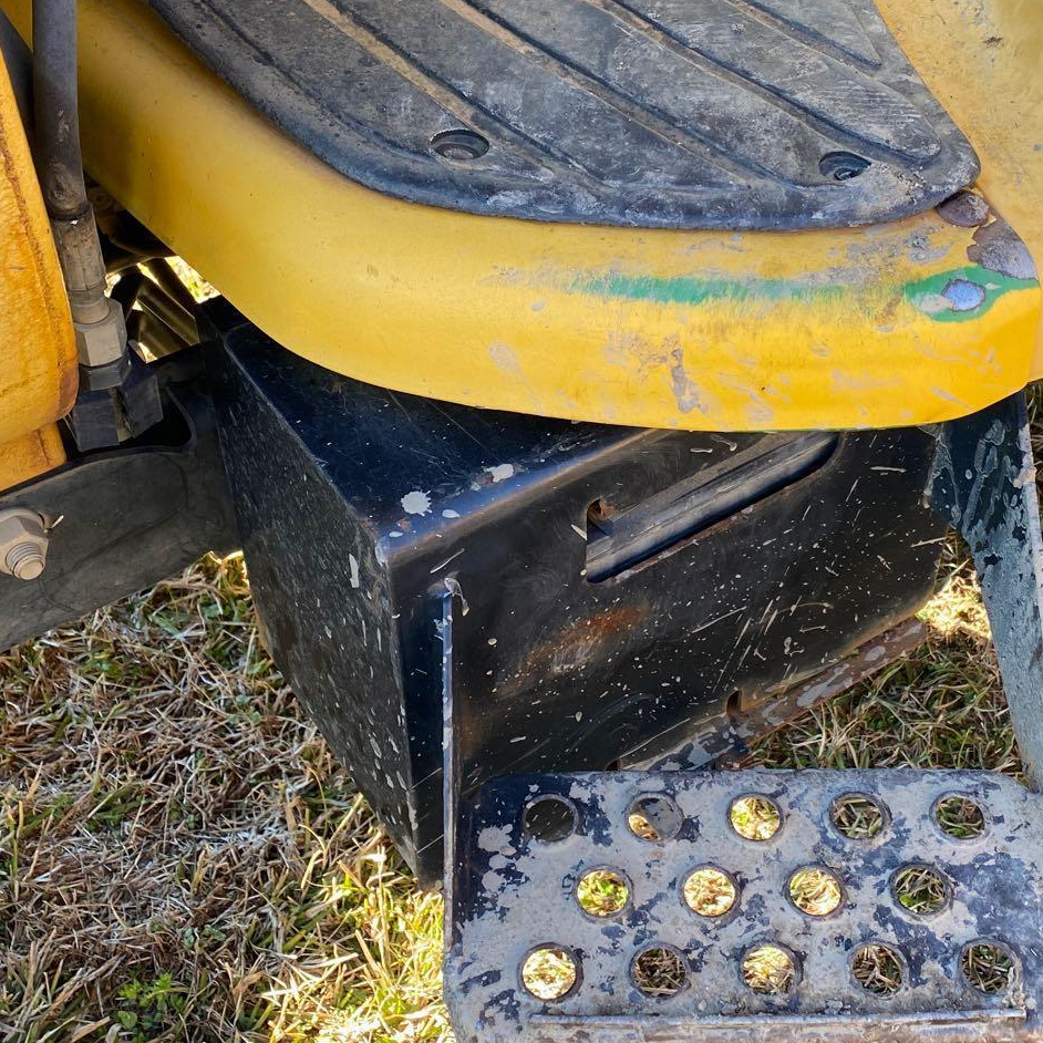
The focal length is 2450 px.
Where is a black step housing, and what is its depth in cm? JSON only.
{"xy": [558, 577], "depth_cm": 146.6}
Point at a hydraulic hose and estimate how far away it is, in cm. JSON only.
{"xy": [53, 39], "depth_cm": 123.1}
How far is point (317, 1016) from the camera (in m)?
1.643
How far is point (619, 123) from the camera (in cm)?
135.0
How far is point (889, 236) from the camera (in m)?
1.310
